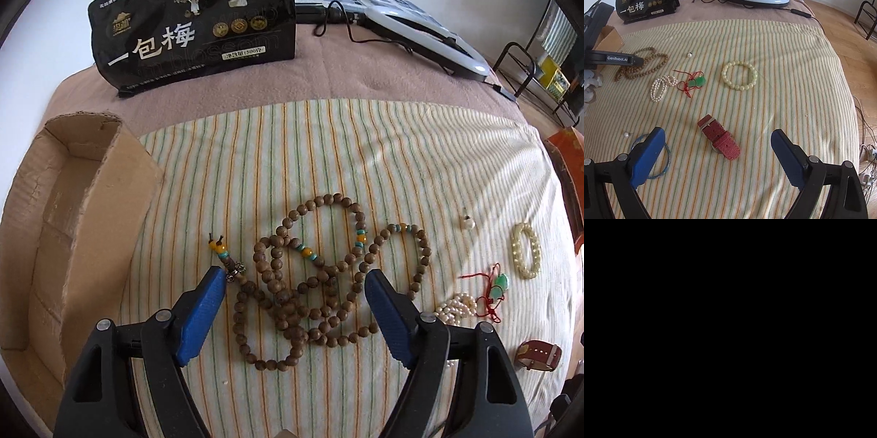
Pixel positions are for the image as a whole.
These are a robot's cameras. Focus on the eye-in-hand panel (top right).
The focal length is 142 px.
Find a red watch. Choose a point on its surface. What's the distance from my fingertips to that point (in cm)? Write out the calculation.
Where the fingertips would meet: at (717, 127), depth ~ 12.9 cm
Red watch: at (719, 136), depth ~ 13.6 cm
Ahead = object depth - fingertip depth = 13.6 - 12.9 = 0.7 cm
Right of the fingertips ~ 0.2 cm
Down from the fingertips ~ 1.2 cm
Straight-line distance = sqrt(ahead**2 + right**2 + down**2) = sqrt(0.7**2 + 0.2**2 + 1.2**2) = 1.4 cm
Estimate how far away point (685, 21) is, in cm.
36.0
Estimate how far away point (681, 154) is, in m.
0.176
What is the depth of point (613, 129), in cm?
20.1
